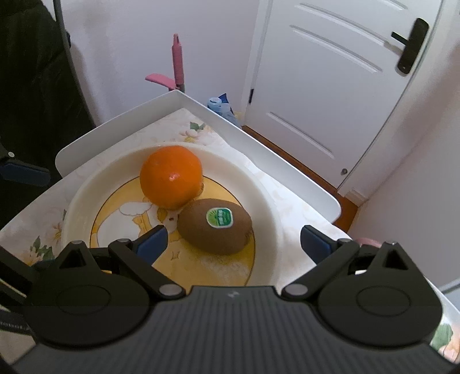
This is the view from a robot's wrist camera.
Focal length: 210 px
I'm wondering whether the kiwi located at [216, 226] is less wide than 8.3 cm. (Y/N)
Y
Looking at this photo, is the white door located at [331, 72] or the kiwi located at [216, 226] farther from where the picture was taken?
the white door
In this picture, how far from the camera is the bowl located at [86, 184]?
17.7 cm
